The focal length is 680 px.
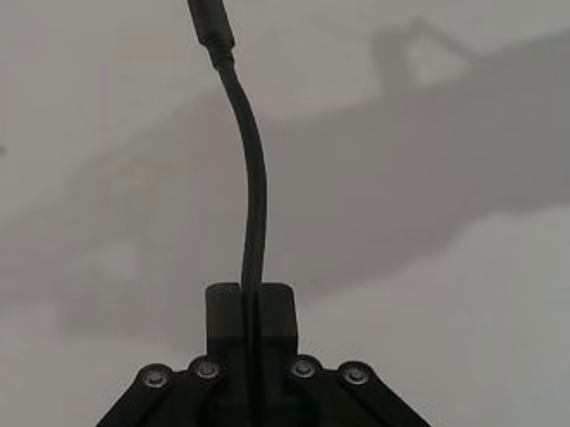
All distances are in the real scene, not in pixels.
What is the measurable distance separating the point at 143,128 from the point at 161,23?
0.076 metres

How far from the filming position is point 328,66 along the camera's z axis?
31.0 centimetres

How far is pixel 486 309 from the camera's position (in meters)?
0.236

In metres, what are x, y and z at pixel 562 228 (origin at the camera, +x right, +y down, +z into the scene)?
(0.097, 0.005, 0.246)

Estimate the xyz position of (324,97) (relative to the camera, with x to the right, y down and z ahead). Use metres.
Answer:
(0.017, -0.050, 0.301)

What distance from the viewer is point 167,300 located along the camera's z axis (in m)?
0.278

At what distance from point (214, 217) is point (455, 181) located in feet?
0.333

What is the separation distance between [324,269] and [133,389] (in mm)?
123

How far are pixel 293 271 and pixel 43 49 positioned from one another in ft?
0.750

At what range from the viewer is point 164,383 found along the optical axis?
14.8 cm

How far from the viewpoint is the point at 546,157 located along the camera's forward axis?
26.1 centimetres

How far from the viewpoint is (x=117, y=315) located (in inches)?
10.93

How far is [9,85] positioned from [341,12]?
0.631ft

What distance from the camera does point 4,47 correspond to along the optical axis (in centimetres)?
40.0

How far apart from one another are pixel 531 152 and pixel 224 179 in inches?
4.99

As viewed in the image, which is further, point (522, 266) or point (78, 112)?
point (78, 112)

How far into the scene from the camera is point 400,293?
24.5cm

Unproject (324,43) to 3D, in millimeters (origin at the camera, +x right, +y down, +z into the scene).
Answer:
(17, -77, 318)

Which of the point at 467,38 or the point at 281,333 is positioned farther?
the point at 467,38

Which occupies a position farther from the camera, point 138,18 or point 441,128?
point 138,18

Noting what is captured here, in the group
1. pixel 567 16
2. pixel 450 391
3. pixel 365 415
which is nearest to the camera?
pixel 365 415

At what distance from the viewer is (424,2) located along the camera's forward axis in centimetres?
31.6

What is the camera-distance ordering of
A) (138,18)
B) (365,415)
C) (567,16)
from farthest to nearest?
(138,18)
(567,16)
(365,415)
